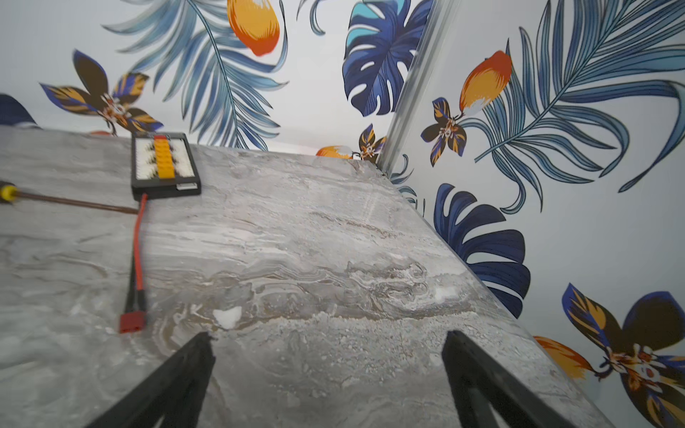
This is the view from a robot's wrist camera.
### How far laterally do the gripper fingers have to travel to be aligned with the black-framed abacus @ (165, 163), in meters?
left: 0.217m

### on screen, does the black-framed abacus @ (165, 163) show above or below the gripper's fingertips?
above

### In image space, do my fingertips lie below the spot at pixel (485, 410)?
no

